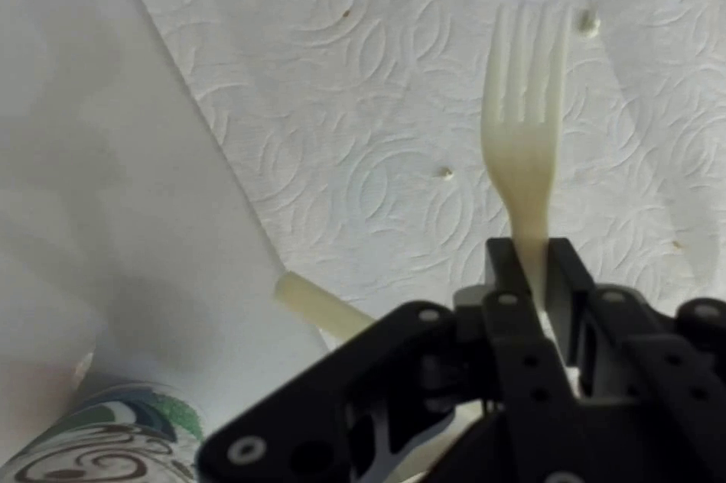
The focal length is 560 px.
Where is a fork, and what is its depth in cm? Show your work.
Position in the image: (519, 103)
Edges: (483, 153), (555, 160)
Apparent span = sqrt((555 - 483)**2 + (160 - 153)**2) = 72 px
Physical span ~ 2.2 cm
Distance from the camera = focal length * physical span / apparent span = 560 * 2.2 / 72 = 17.1 cm
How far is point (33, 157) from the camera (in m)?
0.21
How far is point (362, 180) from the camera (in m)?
0.24
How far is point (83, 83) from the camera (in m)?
0.21
